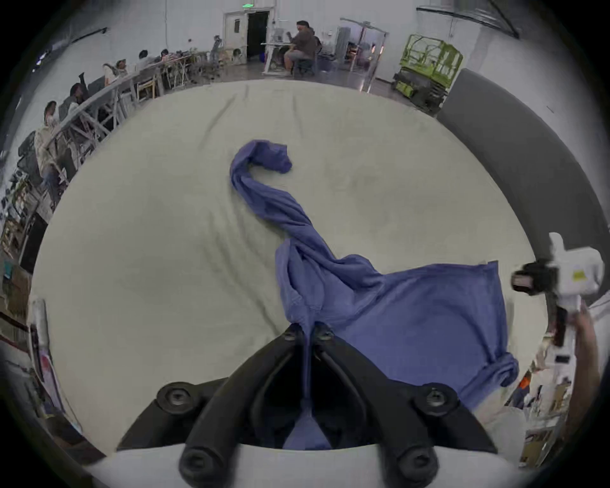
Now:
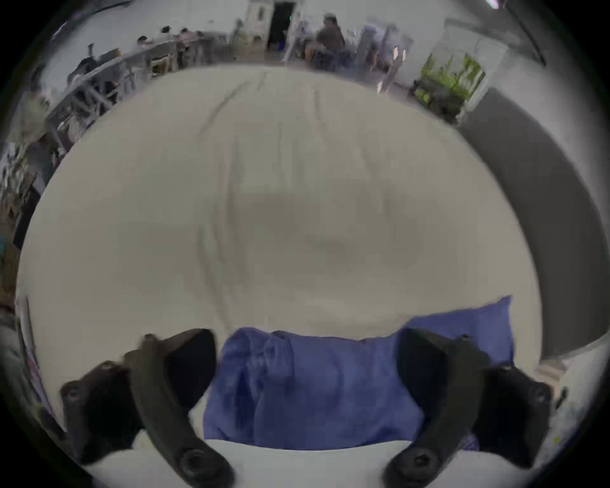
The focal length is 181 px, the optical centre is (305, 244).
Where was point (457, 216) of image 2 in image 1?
[427, 189]
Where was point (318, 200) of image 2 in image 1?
[299, 185]
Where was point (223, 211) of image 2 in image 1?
[228, 199]
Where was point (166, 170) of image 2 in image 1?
[179, 176]
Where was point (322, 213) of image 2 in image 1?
[302, 193]
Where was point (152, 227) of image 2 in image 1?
[172, 216]
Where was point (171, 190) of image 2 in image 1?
[186, 189]
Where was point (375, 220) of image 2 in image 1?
[346, 195]
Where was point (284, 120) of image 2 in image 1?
[269, 130]
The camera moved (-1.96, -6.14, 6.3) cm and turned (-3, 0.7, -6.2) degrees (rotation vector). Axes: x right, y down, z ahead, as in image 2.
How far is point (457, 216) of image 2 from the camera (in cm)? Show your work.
In image 1: (427, 189)
Lens distortion: too large to triangulate
Depth ~ 29.9 cm
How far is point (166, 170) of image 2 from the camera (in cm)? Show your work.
In image 1: (179, 176)
Lens distortion: too large to triangulate
Depth ~ 21.4 cm
